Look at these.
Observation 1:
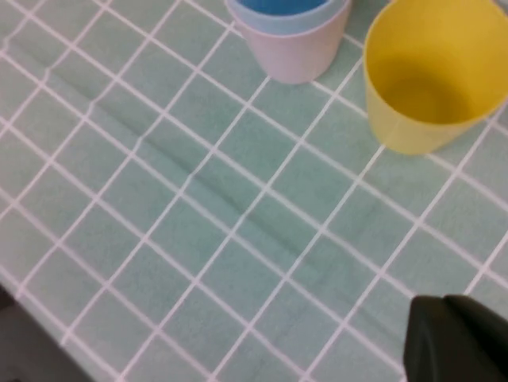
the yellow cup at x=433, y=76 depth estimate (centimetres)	32.2
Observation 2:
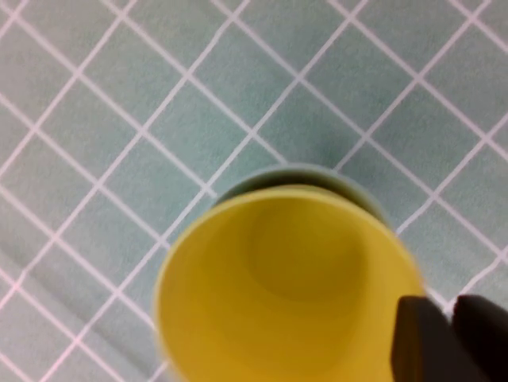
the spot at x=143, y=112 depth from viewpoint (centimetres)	27.6
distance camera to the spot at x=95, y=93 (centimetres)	27.8
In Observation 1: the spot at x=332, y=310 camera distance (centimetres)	31.5
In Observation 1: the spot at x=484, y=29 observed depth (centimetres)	26.2
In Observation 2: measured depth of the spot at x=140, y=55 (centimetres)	27.3
